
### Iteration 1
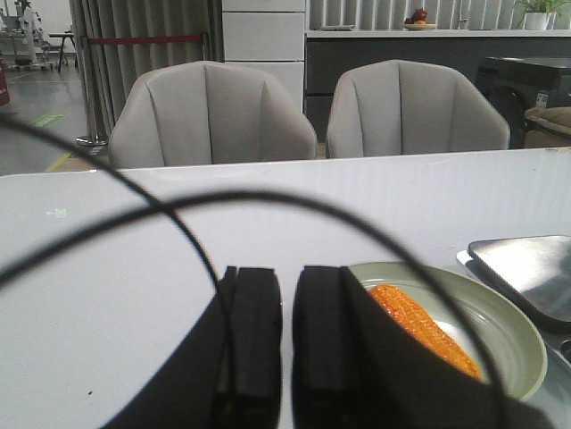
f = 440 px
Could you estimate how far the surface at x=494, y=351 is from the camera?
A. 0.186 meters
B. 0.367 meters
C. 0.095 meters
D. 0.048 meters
B
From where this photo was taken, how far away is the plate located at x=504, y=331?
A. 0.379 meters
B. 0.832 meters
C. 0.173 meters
A

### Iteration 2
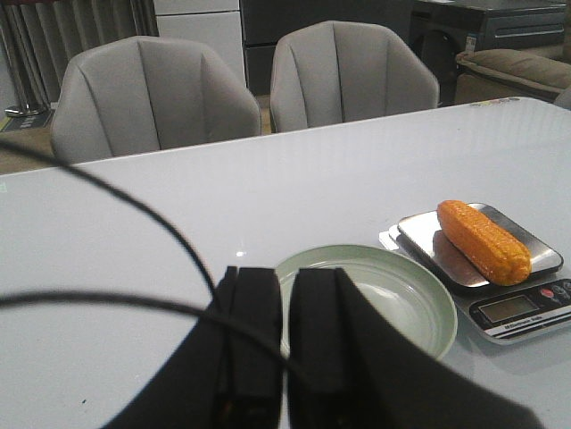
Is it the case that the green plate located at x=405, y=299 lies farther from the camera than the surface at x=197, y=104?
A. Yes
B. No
B
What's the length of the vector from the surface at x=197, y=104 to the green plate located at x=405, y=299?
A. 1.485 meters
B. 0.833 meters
B
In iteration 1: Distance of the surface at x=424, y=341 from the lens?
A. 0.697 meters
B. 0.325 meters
B
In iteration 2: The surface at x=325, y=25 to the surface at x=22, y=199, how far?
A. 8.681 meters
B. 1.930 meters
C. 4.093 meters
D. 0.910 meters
D
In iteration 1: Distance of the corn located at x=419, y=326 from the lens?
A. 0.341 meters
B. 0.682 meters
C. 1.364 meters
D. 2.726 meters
A
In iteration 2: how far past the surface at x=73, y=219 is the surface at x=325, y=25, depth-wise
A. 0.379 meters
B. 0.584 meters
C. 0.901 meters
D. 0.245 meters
B
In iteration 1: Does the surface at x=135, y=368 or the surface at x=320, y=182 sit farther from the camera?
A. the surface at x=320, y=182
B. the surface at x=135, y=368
A
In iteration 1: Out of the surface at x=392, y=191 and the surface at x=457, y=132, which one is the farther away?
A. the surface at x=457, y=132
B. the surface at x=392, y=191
A
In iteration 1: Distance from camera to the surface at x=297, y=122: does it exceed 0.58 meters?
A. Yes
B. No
A
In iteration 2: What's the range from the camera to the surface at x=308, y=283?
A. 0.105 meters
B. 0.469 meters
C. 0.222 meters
A
